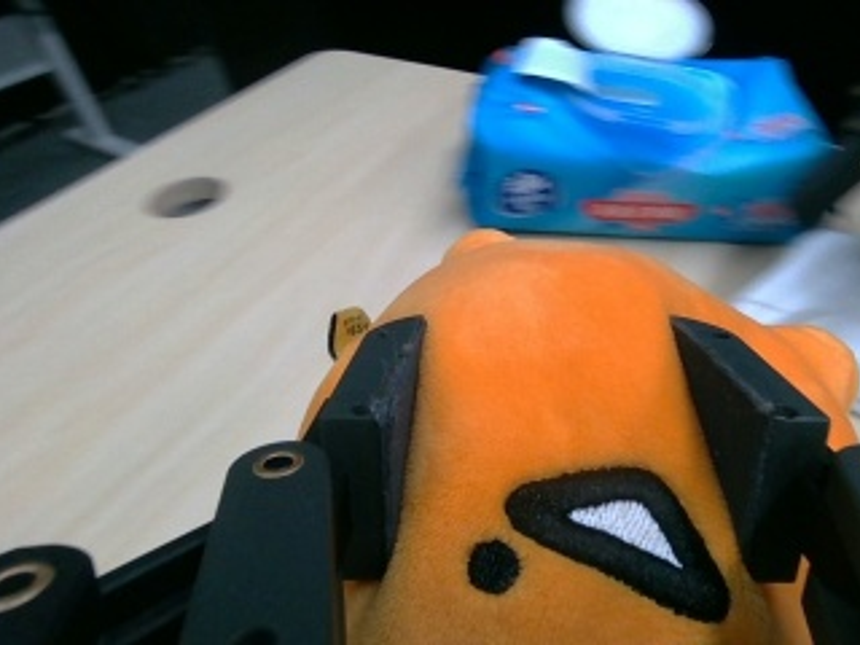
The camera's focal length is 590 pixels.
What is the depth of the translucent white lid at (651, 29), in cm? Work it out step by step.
Physical size ≈ 9.3 cm
Edge pixels: (568, 29), (710, 29)
Size in pixels = 710 - 568 = 142 px
Distance from the camera = focal length · physical size / size in pixels = 590 · 9.3 / 142 = 38.6 cm
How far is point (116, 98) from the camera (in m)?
2.06
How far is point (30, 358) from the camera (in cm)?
28.8
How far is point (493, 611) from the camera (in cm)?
7.0
